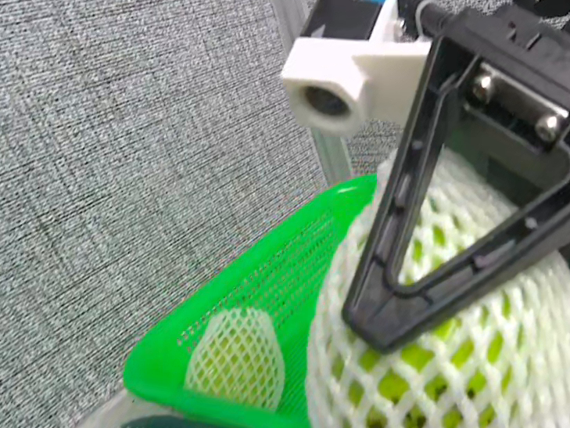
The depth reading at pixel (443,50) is 136 millimeters.
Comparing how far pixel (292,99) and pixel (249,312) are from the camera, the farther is pixel (249,312).
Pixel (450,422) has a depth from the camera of 124 millimeters.
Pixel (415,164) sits 138 millimeters from the camera.
